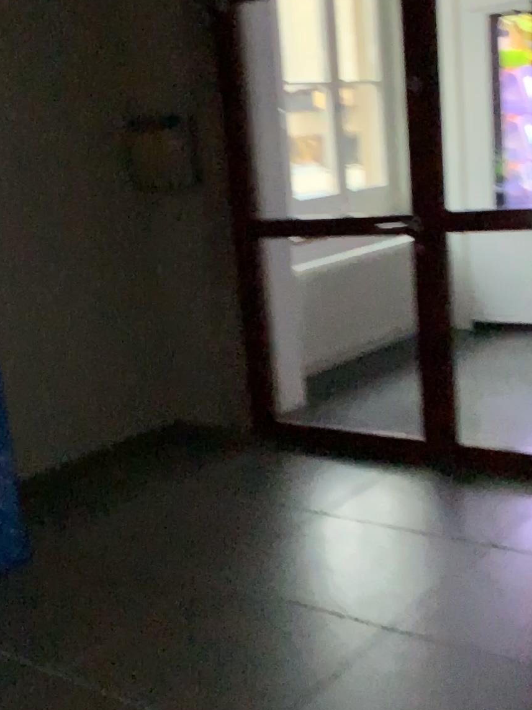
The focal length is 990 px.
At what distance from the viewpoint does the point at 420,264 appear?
4.13m

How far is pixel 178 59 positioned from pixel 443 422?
214 cm

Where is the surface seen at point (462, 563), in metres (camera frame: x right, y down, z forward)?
(0.68, 0.71, 3.39)

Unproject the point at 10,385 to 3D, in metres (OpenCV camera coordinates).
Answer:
(-1.14, 0.14, 4.40)

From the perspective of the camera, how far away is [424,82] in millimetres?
3958

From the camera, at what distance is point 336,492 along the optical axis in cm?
420

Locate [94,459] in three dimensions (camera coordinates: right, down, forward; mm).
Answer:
(-848, 520, 4871)

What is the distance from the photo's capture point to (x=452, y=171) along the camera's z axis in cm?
430

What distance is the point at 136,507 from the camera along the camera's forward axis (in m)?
4.26

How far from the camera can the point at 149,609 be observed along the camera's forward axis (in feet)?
10.7

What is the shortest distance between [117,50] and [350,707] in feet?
10.8

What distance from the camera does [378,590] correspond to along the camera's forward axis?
324 centimetres

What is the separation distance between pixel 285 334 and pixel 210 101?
119cm

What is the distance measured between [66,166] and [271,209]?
0.97 meters

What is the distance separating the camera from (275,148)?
4.60 m

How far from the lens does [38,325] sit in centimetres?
450
